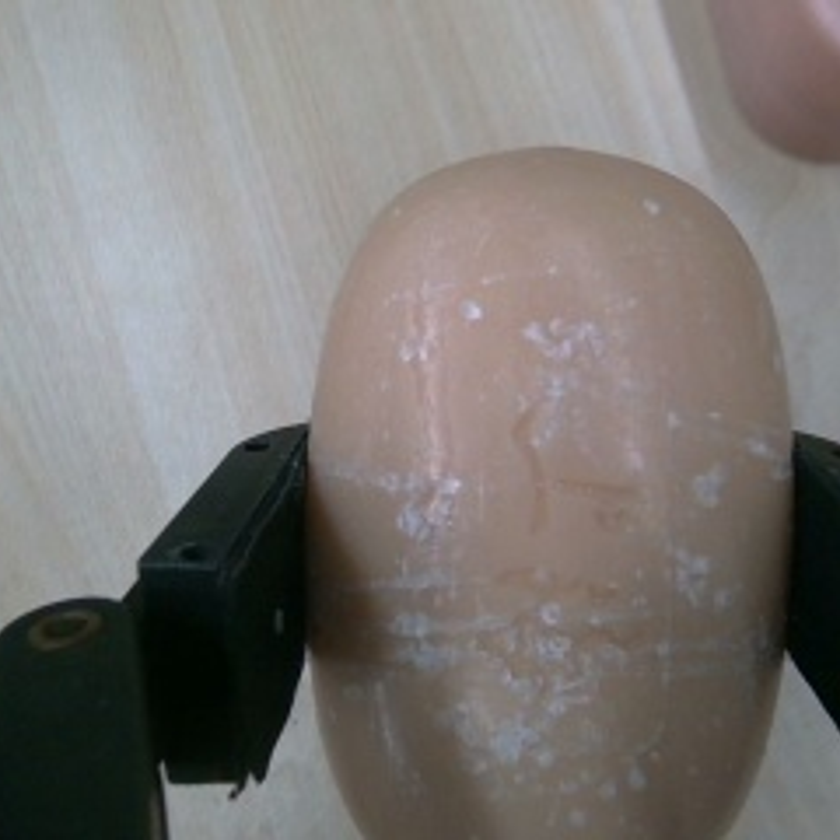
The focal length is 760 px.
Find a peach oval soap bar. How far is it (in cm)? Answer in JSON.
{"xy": [551, 498], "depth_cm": 6.9}
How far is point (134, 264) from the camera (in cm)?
16.0
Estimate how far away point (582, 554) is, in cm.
6.9
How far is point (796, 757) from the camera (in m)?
0.151
